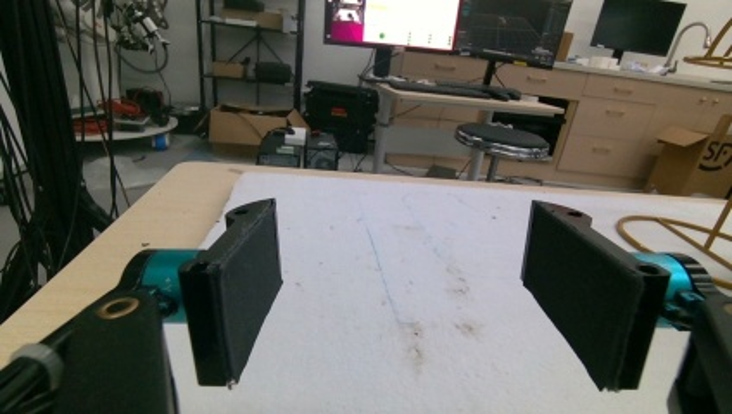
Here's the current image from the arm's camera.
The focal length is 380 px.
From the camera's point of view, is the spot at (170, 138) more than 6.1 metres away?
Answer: No
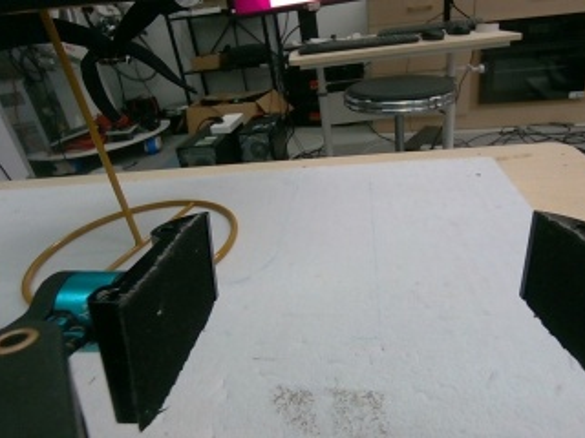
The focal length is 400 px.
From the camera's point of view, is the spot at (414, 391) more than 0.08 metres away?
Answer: Yes
